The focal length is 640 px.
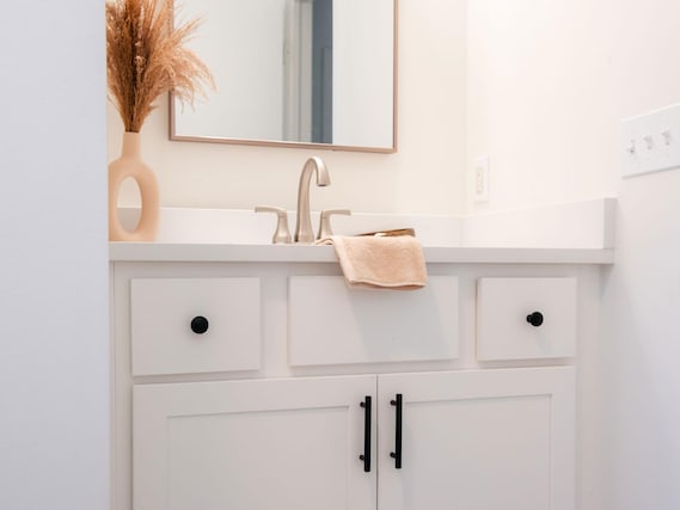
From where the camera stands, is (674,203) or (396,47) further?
(396,47)

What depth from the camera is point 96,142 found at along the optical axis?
76 centimetres

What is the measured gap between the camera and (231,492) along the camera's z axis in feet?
3.59

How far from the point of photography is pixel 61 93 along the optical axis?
74 cm

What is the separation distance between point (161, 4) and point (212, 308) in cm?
81

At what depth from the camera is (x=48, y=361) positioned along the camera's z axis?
75 centimetres

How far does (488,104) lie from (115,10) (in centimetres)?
97

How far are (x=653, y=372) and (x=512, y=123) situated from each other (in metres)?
0.73

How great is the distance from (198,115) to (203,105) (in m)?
0.03

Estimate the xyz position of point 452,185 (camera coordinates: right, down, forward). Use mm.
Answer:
(324, -200, 1838)

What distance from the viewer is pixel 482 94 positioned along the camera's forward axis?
1.77m

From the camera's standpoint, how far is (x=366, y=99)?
1.75 meters

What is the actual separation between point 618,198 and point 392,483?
0.70 meters

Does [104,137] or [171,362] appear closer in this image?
[104,137]

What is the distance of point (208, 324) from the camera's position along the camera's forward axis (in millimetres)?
1081

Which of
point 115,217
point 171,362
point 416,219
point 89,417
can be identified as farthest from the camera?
point 416,219

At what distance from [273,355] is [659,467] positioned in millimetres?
734

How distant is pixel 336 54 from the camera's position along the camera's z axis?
5.61 feet

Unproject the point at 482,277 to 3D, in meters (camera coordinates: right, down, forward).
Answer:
(0.28, 0.04, 1.23)

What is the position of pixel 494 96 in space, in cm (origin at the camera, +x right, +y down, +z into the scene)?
(41, -43, 171)

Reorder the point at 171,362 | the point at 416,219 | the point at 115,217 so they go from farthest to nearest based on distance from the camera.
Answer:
the point at 416,219 → the point at 115,217 → the point at 171,362

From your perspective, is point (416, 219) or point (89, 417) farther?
point (416, 219)

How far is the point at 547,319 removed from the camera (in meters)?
1.26
